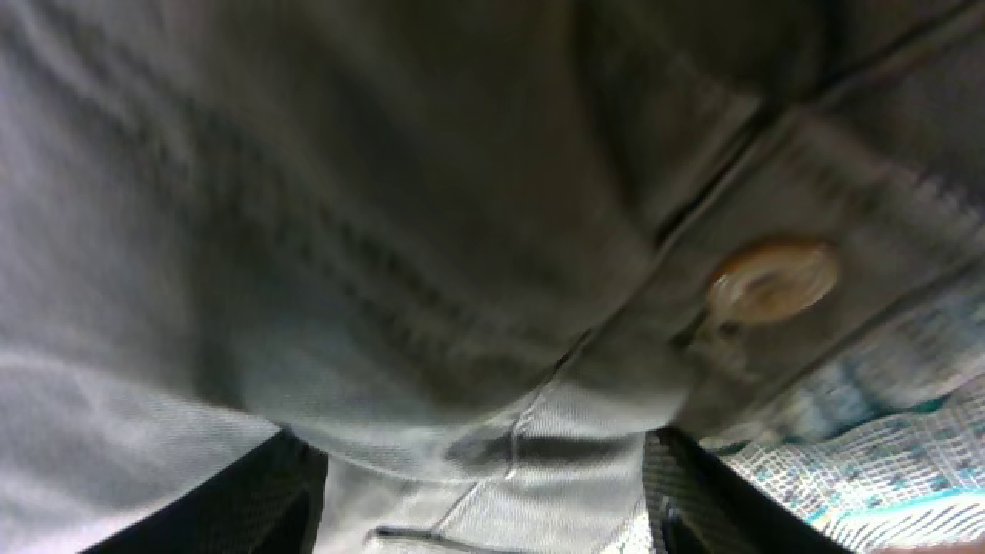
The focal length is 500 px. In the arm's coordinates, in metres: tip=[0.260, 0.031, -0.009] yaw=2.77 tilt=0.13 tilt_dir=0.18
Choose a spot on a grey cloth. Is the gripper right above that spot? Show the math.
Grey cloth: pixel (377, 214)
Going straight down, the gripper lands at: (491, 431)
Error right in the image ≈ -0.017 m
Error up in the image ≈ 0.047 m
Image right, in the arm's axes = (cos(yaw), sin(yaw)) = (cos(2.77), sin(2.77)) = (-0.932, 0.363)
Image up, in the arm's axes = (-sin(yaw), cos(yaw)) = (-0.363, -0.932)
Move = error right · image right + error up · image up = -0.017 · (-0.932, 0.363) + 0.047 · (-0.363, -0.932) = (-0.001, -0.050) m
Goal = tip + move = (0.260, 0.031) + (-0.001, -0.050) = (0.259, -0.019) m
Distance to move = √((-0.001)² + (-0.050)²) = 0.050 m
Lined up (within 0.02 m)? 0.050 ≥ 0.02, so no
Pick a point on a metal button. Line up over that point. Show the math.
Metal button: pixel (774, 279)
Going straight down, the gripper lands at: (491, 431)
Error right in the image ≈ 0.044 m
Error up in the image ≈ 0.039 m
Image right, in the arm's axes = (cos(yaw), sin(yaw)) = (cos(2.77), sin(2.77)) = (-0.932, 0.363)
Image up, in the arm's axes = (-sin(yaw), cos(yaw)) = (-0.363, -0.932)
Move = error right · image right + error up · image up = 0.044 · (-0.932, 0.363) + 0.039 · (-0.363, -0.932) = (-0.055, -0.020) m
Goal = tip + move = (0.260, 0.031) + (-0.055, -0.020) = (0.205, 0.011) m
Distance to move = √((-0.055)² + (-0.020)²) = 0.059 m
Lined up before the move (within 0.02 m)? 0.059 ≥ 0.02, so no
